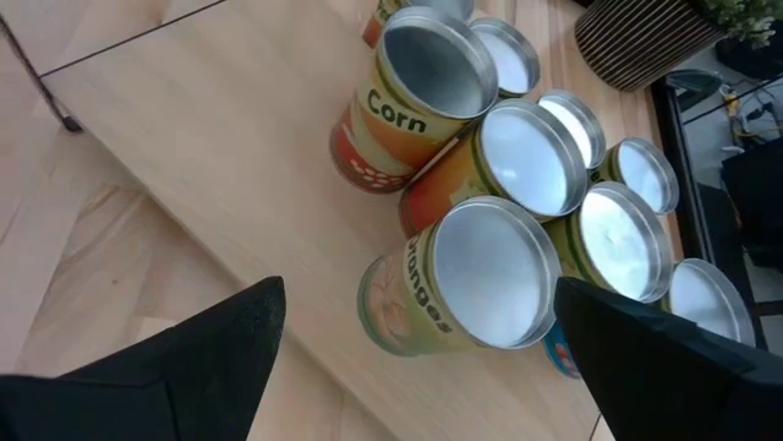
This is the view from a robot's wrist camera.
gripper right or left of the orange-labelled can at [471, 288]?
Left
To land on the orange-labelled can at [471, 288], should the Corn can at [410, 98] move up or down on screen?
Down
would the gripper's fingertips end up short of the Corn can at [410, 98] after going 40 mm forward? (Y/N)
Y
